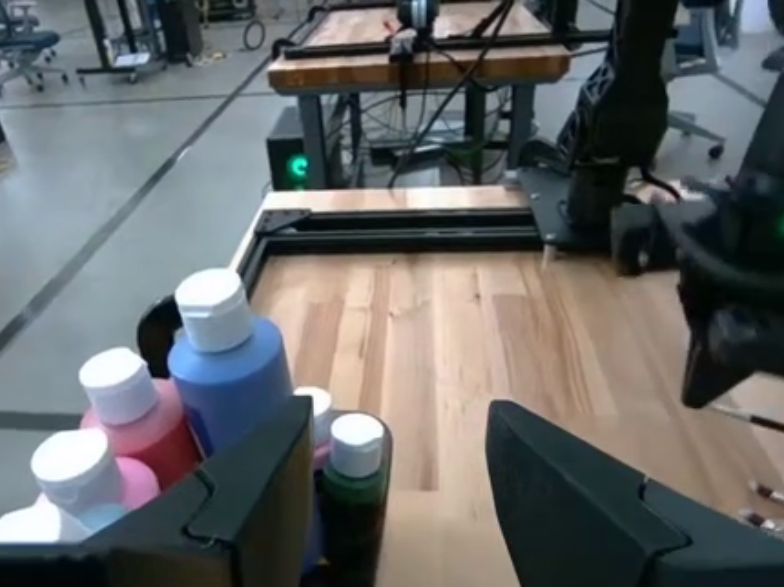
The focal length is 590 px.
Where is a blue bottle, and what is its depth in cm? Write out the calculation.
Pixel: (228, 358)
Edges: (173, 378), (277, 330)
Span in pixels = √((277 - 173)² + (378 - 330)²) = 115 px
Actual span ≈ 4.8 cm
Distance from the camera = focal length · actual span / span in pixels = 590 · 4.8 / 115 = 24.6 cm
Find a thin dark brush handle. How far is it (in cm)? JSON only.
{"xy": [764, 422], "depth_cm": 42.2}
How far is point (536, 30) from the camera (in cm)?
163.4
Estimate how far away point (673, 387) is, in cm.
46.0
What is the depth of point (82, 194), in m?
3.21
